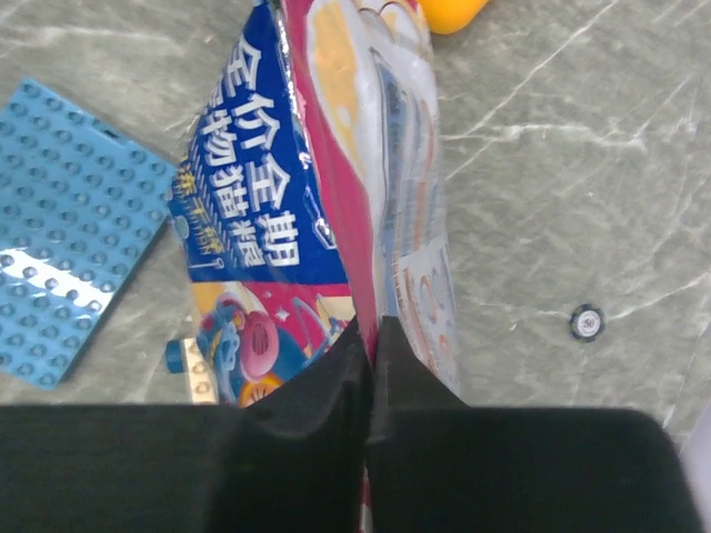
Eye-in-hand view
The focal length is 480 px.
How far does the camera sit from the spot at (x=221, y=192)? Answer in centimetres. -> 19.9 centimetres
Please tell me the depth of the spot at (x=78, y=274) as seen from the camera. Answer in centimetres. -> 37.0 centimetres
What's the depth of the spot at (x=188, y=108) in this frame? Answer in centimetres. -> 39.3 centimetres
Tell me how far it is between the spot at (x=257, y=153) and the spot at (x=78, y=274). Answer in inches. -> 10.4 inches
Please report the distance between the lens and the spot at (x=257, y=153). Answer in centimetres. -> 17.3 centimetres
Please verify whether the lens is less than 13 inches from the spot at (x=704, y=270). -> No
